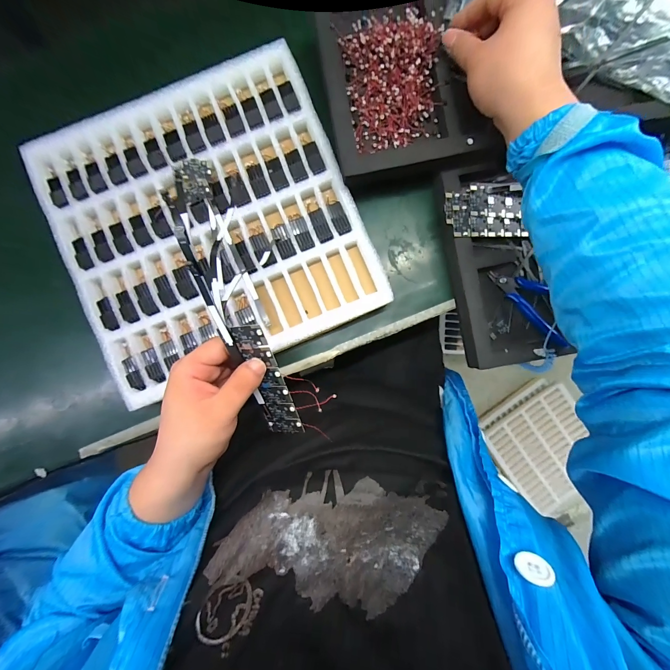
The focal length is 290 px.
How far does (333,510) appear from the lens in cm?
26.3

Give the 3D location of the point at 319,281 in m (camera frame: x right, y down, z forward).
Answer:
(-0.020, -0.070, 0.383)

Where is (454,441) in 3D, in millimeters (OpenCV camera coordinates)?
(142, 127, 348)

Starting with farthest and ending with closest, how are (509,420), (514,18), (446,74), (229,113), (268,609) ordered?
(509,420)
(229,113)
(446,74)
(514,18)
(268,609)

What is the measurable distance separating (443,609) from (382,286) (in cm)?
28.2

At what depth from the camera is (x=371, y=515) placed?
10.00 inches

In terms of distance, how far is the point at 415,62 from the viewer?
318 mm

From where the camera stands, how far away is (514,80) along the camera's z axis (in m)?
0.246

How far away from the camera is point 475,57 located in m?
0.271

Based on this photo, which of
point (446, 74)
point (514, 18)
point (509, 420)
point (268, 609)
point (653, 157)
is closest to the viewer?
point (268, 609)

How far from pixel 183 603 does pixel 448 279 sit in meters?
0.403

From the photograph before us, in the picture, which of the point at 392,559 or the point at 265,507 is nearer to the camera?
the point at 392,559

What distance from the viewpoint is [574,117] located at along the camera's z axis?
23.0cm

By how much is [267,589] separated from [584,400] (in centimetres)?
29.9

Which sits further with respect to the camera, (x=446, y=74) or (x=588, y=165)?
(x=446, y=74)

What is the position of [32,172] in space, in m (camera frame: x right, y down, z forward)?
(-0.369, -0.198, 0.358)

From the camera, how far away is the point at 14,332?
557 mm

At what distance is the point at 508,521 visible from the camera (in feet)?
0.692

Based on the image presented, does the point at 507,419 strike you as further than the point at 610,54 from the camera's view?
Yes

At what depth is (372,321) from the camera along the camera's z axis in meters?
0.381

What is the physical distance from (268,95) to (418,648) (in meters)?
0.520

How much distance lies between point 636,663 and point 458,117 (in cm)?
42.9

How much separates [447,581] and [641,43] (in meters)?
0.550
